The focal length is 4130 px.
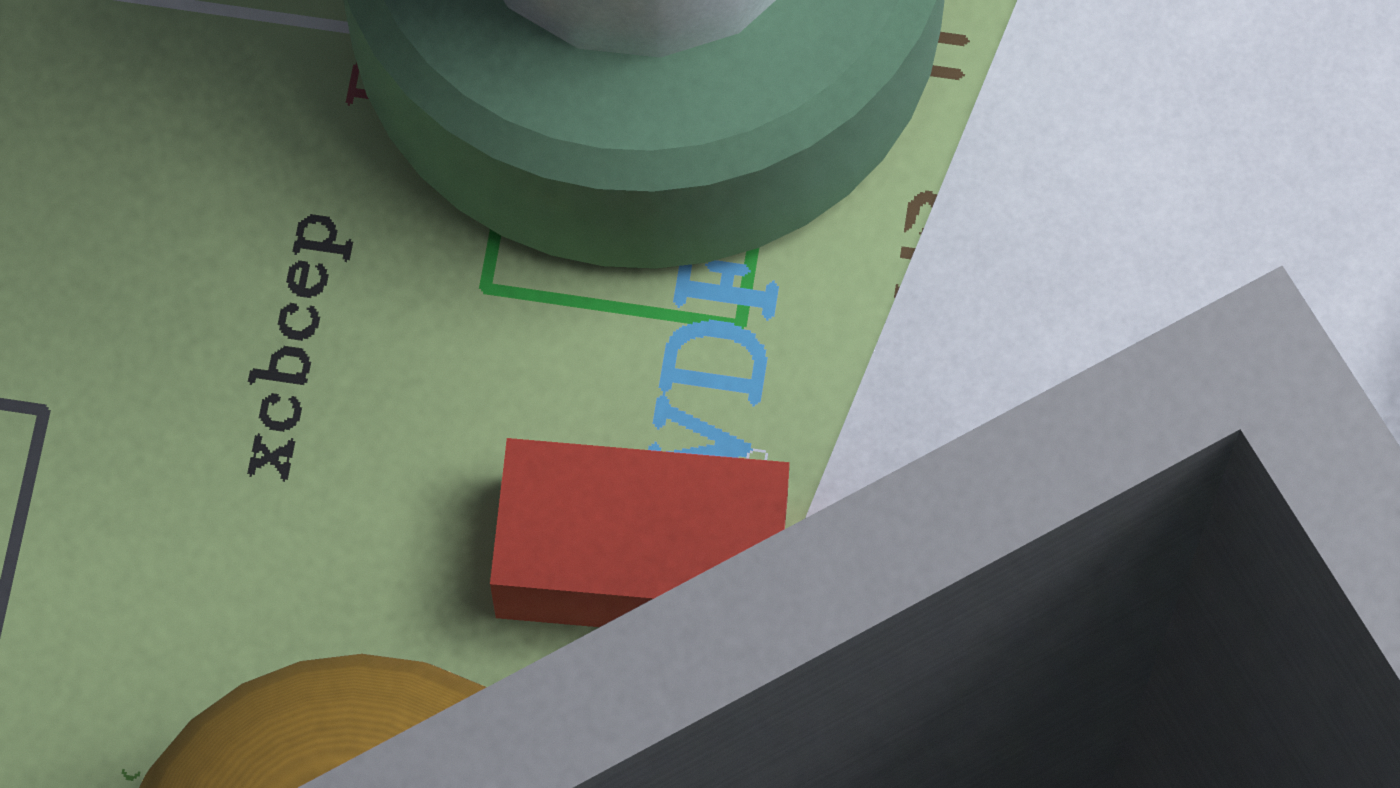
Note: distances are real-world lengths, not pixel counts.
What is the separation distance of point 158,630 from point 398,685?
0.208ft

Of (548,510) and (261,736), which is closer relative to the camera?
(261,736)

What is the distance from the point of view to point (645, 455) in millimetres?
535

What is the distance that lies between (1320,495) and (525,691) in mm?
63

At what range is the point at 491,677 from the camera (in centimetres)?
54.1

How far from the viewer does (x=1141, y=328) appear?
558 millimetres

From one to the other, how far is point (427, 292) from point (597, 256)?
24 mm

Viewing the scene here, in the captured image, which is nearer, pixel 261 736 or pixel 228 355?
pixel 261 736

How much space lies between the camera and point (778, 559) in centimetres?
31.6

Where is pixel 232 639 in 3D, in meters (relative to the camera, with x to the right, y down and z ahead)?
(-0.062, 0.032, 0.543)

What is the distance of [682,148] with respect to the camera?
0.529m

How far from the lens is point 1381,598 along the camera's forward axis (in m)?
0.315

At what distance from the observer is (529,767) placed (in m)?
0.311

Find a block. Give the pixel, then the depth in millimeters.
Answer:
[620, 525], 532 millimeters

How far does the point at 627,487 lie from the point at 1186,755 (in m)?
0.159

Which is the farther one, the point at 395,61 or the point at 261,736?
the point at 395,61

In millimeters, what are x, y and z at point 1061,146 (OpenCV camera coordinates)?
(50, -34, 567)

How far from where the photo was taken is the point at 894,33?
0.536 meters
